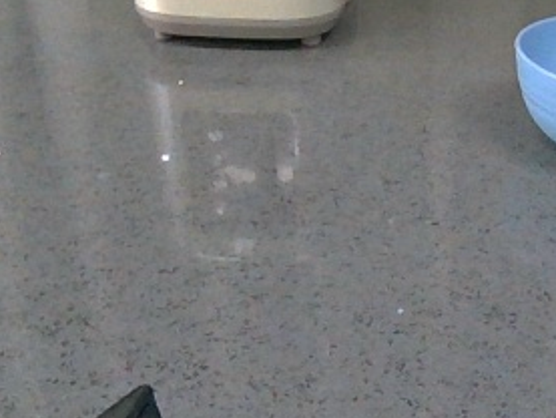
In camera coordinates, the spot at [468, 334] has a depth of 30.2cm.
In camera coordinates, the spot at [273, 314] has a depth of 32.1cm.
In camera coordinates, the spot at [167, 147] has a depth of 46.2cm.
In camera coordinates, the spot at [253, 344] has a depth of 30.6cm.
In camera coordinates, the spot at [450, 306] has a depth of 31.9cm.
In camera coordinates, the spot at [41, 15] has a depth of 69.1cm.
